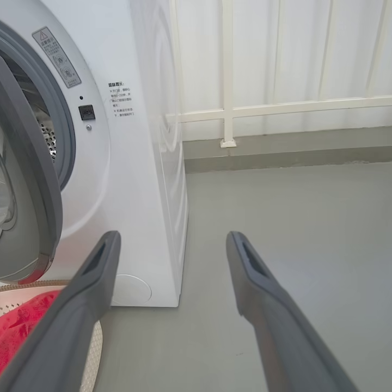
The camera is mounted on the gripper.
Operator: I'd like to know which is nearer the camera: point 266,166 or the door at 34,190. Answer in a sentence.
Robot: Between point 266,166 and the door at 34,190, the lens is nearest to the door at 34,190.
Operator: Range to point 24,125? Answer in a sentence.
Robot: From the lens, point 24,125 is about 23.3cm away.
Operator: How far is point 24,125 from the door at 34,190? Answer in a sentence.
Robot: Measured point to point, point 24,125 and the door at 34,190 are 6.7cm apart.
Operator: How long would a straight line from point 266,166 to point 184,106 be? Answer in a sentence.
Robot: The straight-line distance between point 266,166 and point 184,106 is 42.3cm.
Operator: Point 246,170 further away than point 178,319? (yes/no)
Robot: yes
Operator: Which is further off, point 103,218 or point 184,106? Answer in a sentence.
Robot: Of the two, point 103,218 and point 184,106, the farther is point 184,106.
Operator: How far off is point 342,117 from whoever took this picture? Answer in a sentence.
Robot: Along the camera's viewing axis, point 342,117 is 123.7cm out.
